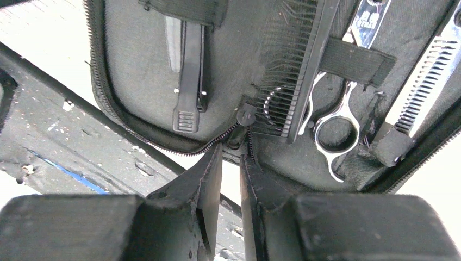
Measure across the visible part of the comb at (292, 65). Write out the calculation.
True size ≈ 3.2 cm
Edges: (259, 55), (316, 73)
Size in pixels = sqrt((316 - 259)^2 + (73 - 55)^2) = 60 px
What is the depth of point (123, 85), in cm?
14.4
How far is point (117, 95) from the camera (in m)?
0.15
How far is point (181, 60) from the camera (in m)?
0.12
